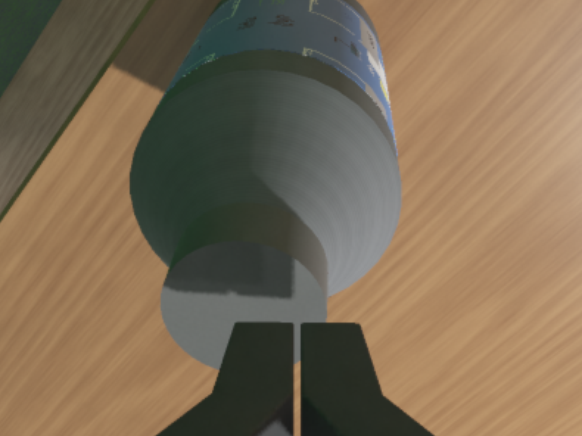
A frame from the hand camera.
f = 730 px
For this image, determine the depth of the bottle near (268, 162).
The bottle near (268, 162) sits about 0.141 m away.
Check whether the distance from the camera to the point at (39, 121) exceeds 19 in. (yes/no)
Yes.
